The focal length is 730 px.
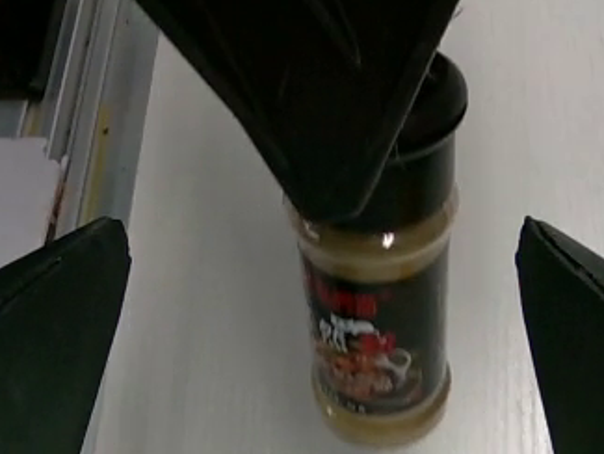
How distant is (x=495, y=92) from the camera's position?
1.127 ft

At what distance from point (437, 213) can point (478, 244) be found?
17.5 cm

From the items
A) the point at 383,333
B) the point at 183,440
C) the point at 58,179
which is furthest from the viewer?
the point at 58,179

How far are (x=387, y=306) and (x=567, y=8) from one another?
0.26 metres

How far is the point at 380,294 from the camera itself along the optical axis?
0.526 feet

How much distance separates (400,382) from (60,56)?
292 mm

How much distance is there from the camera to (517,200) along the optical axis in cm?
32.4

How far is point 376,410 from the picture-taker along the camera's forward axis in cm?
18.8

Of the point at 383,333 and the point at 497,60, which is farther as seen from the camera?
the point at 497,60

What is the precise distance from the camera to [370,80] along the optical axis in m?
0.12

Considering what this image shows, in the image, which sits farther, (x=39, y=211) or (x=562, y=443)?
(x=39, y=211)

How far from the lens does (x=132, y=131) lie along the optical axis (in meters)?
0.38

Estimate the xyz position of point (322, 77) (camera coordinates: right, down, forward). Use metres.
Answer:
(0.003, -0.024, 0.116)

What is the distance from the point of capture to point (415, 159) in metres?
0.14

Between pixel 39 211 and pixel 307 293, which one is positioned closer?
pixel 307 293

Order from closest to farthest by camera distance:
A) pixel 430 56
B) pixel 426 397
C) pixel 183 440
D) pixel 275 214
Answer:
pixel 430 56 → pixel 426 397 → pixel 183 440 → pixel 275 214

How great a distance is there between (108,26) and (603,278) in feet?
1.15

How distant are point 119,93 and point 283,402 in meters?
0.18

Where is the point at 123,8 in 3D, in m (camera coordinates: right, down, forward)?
(-0.100, -0.122, 0.404)

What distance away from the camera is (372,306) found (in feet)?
0.53

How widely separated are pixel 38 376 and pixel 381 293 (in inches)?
2.91

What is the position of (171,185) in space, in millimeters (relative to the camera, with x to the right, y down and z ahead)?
(-62, -21, 357)

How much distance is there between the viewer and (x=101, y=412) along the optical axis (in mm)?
326
